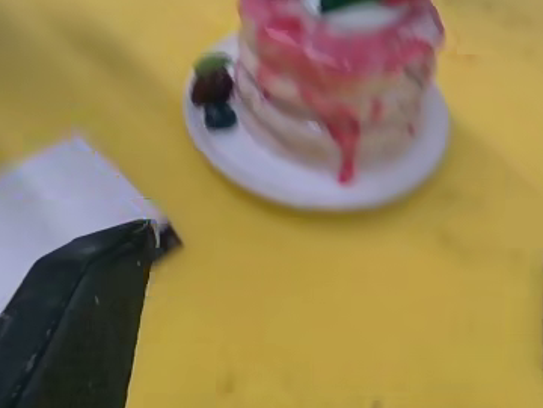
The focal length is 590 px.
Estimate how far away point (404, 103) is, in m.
0.232
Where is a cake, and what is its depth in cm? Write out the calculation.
Location: (340, 35)
Edge pixels: (240, 29), (432, 75)
Span in the image = √((432 − 240)² + (75 − 29)²) = 197 px
Real span ≈ 7.8 cm
Distance = focal length × real span ÷ span in the image = 590 × 7.8 ÷ 197 = 23.4 cm
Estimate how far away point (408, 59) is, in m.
0.219
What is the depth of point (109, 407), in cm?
8.1
